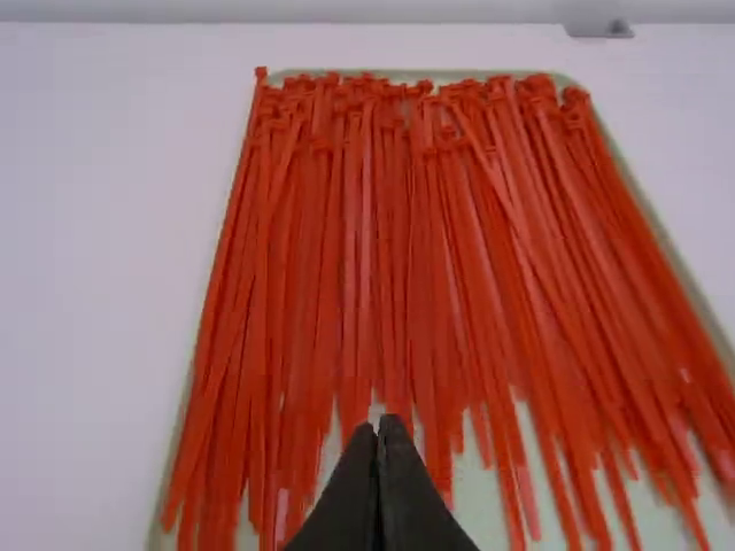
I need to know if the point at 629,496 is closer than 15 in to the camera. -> yes
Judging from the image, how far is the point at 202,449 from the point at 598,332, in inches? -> 7.8 in
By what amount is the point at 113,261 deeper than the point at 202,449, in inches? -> 2.5 in
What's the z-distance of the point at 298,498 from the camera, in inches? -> 7.1 in
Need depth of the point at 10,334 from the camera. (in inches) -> 8.8 in
